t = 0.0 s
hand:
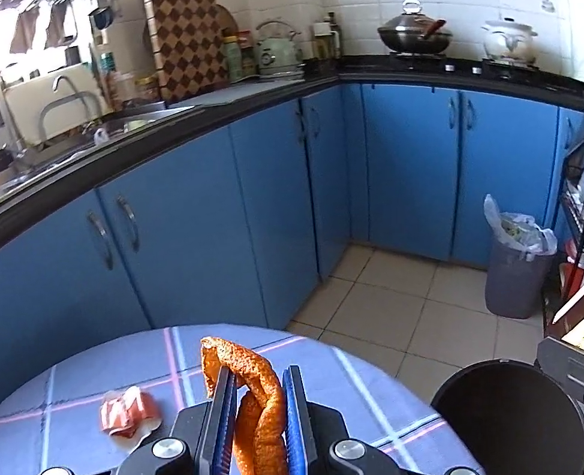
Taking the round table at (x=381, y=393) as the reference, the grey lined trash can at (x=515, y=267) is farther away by 0.767 m.
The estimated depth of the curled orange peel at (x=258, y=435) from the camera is 0.090 m.
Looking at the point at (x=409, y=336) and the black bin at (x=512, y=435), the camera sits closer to the black bin at (x=512, y=435).
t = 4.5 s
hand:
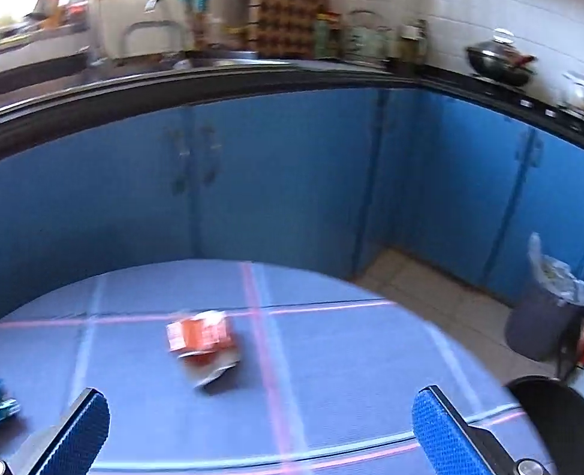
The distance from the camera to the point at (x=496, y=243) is 1.323 m.
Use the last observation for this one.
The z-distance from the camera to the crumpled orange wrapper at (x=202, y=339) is 0.271 m.
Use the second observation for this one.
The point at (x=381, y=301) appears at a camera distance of 0.379 m.
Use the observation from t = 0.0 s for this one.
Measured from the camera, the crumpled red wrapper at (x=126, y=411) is 0.283 m away.
